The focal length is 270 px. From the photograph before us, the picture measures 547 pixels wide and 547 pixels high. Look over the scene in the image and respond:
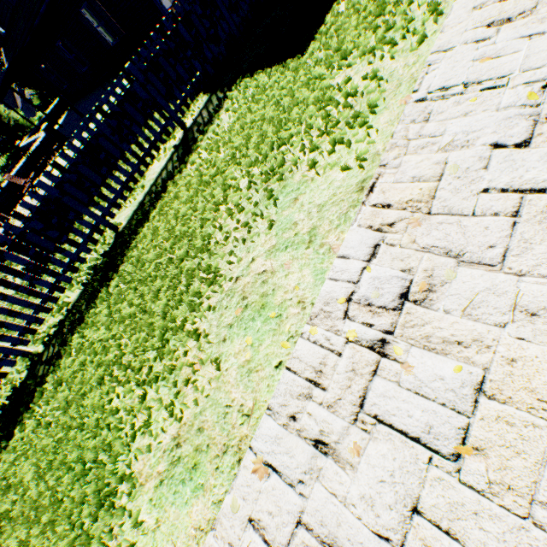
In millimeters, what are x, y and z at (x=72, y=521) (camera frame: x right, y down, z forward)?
(-1994, 2459, 2709)

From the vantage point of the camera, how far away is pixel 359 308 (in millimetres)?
2078

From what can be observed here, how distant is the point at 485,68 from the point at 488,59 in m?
0.11

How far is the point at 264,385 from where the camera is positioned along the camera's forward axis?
7.48ft

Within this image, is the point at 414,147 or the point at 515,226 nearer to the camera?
the point at 515,226

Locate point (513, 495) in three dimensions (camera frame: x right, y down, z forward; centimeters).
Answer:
(113, 105, 129)

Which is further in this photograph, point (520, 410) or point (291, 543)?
point (291, 543)

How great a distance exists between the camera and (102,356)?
3.65 metres

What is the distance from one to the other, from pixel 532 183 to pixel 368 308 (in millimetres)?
1357

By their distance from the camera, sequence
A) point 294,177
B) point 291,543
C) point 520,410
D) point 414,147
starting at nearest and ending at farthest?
point 520,410, point 291,543, point 414,147, point 294,177

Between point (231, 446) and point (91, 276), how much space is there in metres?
4.31

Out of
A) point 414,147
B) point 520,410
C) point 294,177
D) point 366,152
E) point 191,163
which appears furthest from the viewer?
point 191,163

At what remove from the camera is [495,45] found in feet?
8.20

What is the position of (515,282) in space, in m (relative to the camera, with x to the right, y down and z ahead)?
(1.46, 0.05, 1.64)

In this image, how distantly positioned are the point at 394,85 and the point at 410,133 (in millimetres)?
939

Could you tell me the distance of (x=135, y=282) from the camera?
405 cm

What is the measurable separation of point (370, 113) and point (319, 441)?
3.24m

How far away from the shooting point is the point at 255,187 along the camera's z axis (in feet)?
11.9

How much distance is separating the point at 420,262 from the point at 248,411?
5.86 feet

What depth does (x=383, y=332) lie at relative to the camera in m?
1.92

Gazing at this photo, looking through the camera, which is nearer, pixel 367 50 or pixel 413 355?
pixel 413 355

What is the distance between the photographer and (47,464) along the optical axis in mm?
3209

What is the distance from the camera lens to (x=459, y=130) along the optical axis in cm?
230
